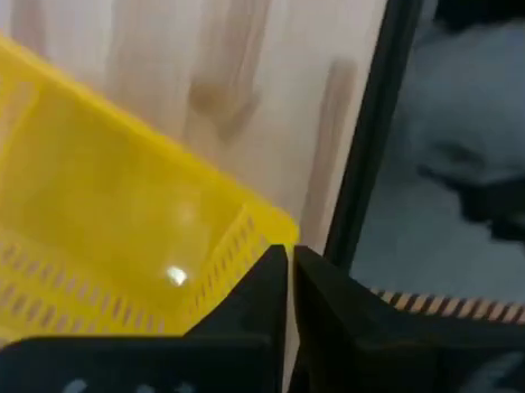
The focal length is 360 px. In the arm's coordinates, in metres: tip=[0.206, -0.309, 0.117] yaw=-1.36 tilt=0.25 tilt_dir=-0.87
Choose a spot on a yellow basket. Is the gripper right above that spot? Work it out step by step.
Yellow basket: pixel (76, 232)
Spot straight below the gripper: (231, 186)
Gap right in the image: about -0.092 m
Gap up in the image: about -0.024 m
Image right, in the arm's axes = (cos(yaw), sin(yaw)) = (cos(-1.36), sin(-1.36)) = (0.209, -0.978)
Image up, in the arm's axes = (-sin(yaw), cos(yaw)) = (0.978, 0.209)
Move = gap right * image right + gap up * image up = -0.092 * (0.209, -0.978) + (-0.024) * (0.978, 0.209) = (-0.043, 0.085) m
New position = tip + move = (0.206, -0.309) + (-0.043, 0.085) = (0.163, -0.224) m
Distance to move = sqrt((-0.043)^2 + 0.085^2) = 0.095 m
Lined up (within 0.02 m)? 0.095 >= 0.02, so no
